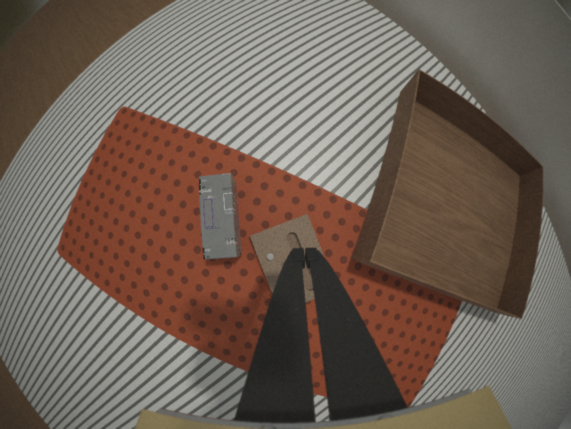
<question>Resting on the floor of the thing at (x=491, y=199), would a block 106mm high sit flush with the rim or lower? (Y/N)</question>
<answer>N</answer>
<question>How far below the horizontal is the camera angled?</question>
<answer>approximately 82 deg</answer>
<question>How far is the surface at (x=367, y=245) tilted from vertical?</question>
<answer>approximately 0 deg</answer>
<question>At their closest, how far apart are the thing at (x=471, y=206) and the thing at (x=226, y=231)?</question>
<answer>approximately 135mm</answer>
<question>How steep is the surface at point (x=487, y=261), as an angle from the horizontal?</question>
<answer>approximately 0 deg</answer>
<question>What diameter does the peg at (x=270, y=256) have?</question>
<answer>approximately 8mm</answer>
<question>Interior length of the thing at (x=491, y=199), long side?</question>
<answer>approximately 305mm</answer>
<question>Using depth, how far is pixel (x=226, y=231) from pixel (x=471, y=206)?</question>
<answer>approximately 366mm</answer>
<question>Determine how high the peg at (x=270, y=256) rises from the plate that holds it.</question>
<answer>approximately 7mm</answer>
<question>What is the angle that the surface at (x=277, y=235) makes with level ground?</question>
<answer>approximately 0 deg</answer>
